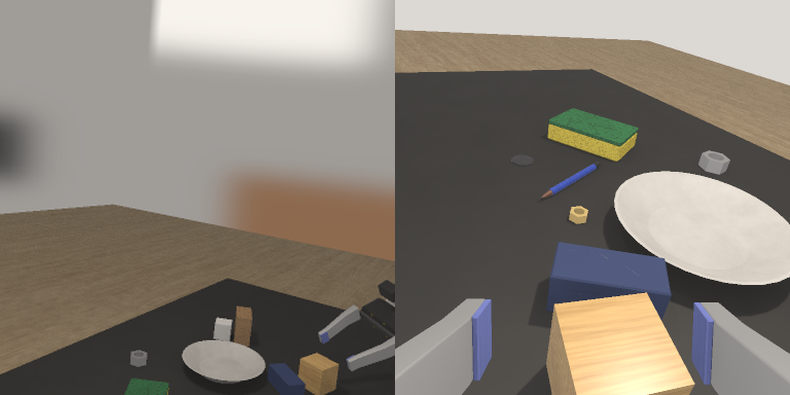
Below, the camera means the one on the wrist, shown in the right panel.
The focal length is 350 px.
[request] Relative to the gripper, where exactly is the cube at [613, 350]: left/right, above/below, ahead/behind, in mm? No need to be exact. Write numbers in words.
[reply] right by ten millimetres; down by twenty-one millimetres; forward by twenty-four millimetres
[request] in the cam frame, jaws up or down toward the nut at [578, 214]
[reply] up
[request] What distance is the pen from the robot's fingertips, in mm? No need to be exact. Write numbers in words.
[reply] two hundred fifty-three millimetres
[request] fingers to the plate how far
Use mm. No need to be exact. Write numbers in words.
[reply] two hundred thirty-nine millimetres
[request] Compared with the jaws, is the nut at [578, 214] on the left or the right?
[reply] left
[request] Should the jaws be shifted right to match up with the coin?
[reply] no
